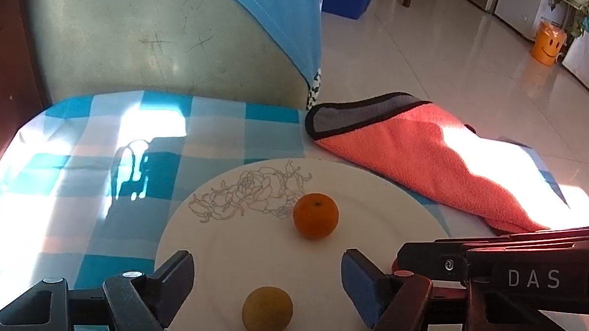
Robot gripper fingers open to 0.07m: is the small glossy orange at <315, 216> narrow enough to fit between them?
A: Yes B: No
A
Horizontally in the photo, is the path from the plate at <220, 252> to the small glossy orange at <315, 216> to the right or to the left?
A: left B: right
B
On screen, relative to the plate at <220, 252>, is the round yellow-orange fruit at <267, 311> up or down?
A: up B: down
B
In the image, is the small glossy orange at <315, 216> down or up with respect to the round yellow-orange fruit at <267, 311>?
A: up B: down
A
